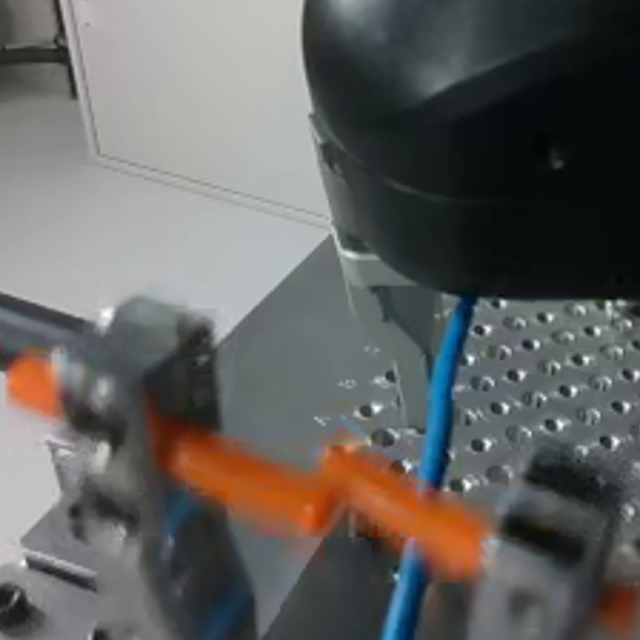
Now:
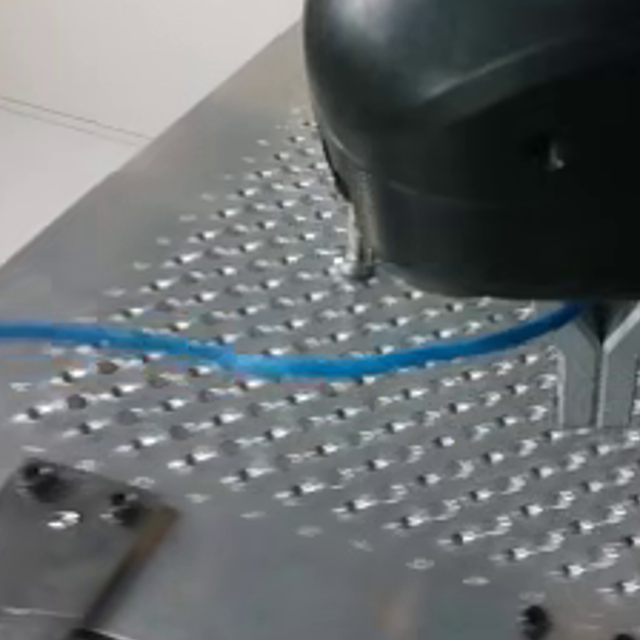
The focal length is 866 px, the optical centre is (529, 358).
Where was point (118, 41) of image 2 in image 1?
[249, 109]
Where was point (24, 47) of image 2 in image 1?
[157, 115]
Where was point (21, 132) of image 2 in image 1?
[150, 197]
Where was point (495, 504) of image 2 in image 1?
out of view
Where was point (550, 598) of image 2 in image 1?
out of view
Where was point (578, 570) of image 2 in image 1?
out of view
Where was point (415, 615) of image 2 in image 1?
out of view
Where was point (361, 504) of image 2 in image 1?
out of view
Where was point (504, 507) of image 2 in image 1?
out of view
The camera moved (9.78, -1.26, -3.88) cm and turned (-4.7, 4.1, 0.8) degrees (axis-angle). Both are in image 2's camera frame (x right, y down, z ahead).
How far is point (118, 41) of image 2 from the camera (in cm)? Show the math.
Same point in image 1: (249, 109)
Lens distortion: small
Without the rotation = (249, 109) rotated by (4.7, -4.1, -0.8) degrees = (166, 27)
Shift in x = 166 − 118 = 48 px
Pixels from centre = 166 − 529 = -363 px
Depth = (focal length × move right − pixels from centre × move ahead) ÷ shift = (866 × 9.78 − (-363) × (-3.88)) ÷ 48 = (8469.48 − 1408.44) ÷ 48 = 7061.04 ÷ 48 = 147.1 cm
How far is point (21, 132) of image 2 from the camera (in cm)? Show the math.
Same point in image 1: (150, 197)
Lens distortion: small
Without the rotation = (150, 197) rotated by (4.7, -4.1, -0.8) degrees = (63, 121)
Shift in x = 63 − 21 = 42 px
Pixels from centre = 63 − 529 = -466 px
Depth = (focal length × move right − pixels from centre × move ahead) ÷ shift = (866 × 9.78 − (-466) × (-3.88)) ÷ 42 = (8469.48 − 1808.08) ÷ 42 = 6661.4 ÷ 42 = 158.6 cm
